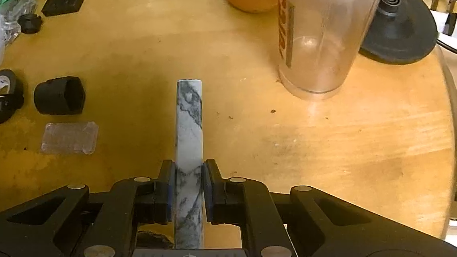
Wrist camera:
For my lab report, what is the width of the black cylindrical cap at 62,96? Use cm. No need to be exact.
approximately 4 centimetres
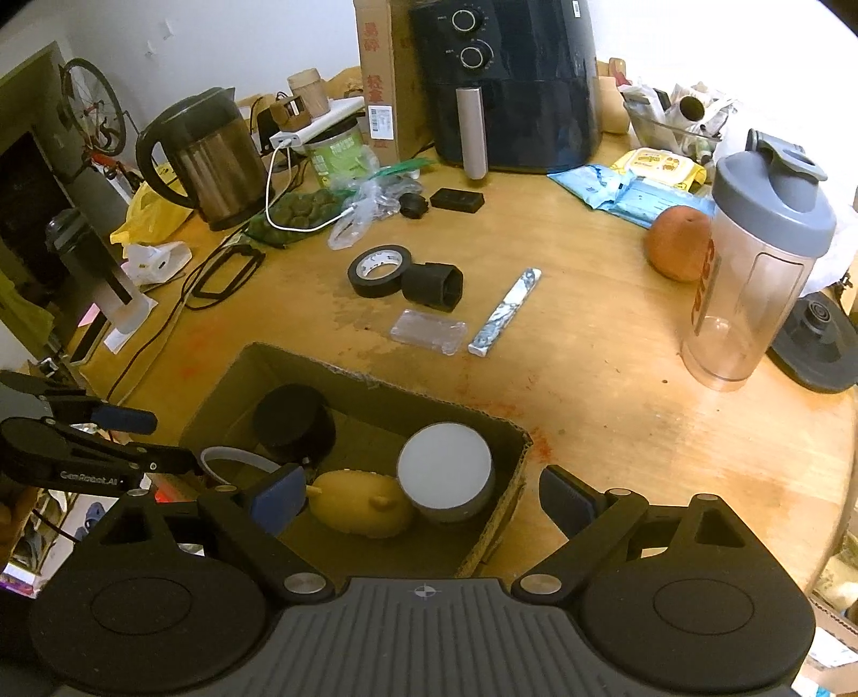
For my lab report, what is the width of the black tape roll at 391,255? Use cm. No need to be exact.
approximately 7 centimetres
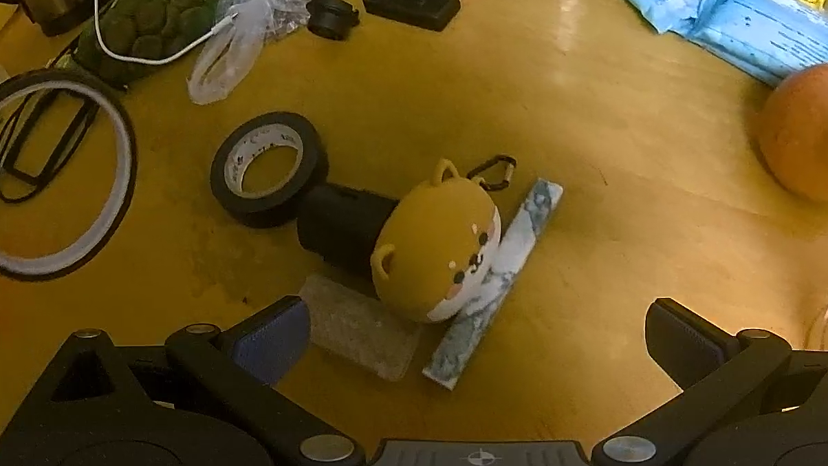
For my lab report, what is the width of the tan dog-shaped toy? Use cm. No need to be exact.
approximately 5 centimetres
